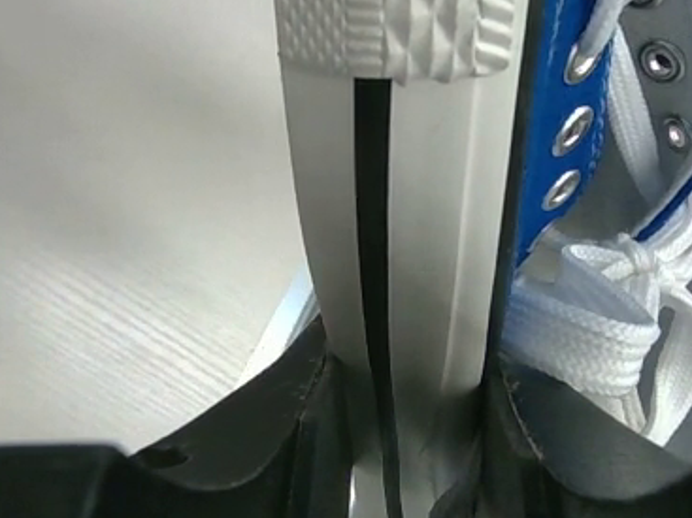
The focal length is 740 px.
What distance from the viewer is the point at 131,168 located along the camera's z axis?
368mm

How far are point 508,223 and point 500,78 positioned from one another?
0.068 ft

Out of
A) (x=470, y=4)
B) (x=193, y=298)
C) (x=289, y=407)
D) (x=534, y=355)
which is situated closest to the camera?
(x=470, y=4)

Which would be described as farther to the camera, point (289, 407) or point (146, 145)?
point (146, 145)

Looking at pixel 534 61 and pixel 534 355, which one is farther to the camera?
pixel 534 355

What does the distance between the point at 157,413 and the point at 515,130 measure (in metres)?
0.29

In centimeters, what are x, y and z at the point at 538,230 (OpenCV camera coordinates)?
(3.3, -0.5, 12.5)

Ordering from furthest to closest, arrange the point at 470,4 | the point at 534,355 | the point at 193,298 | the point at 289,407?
the point at 193,298, the point at 534,355, the point at 289,407, the point at 470,4

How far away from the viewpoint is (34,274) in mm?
331

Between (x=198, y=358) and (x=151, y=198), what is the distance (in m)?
0.08

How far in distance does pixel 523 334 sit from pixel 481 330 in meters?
0.02

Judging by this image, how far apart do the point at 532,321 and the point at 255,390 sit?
0.04m

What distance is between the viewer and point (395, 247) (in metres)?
0.09

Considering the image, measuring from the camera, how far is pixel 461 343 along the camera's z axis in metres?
0.10

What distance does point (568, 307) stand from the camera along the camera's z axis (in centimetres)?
11.3

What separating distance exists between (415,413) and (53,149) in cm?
29.4

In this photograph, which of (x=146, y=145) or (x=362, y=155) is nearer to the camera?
(x=362, y=155)

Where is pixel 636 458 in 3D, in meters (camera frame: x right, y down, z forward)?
(0.029, 0.020, 0.072)

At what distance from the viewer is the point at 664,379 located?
139mm

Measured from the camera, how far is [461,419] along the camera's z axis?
0.357ft

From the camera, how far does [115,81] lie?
378mm

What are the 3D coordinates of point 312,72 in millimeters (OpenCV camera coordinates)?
(-4, -20, 78)

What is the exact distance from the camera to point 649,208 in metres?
0.14
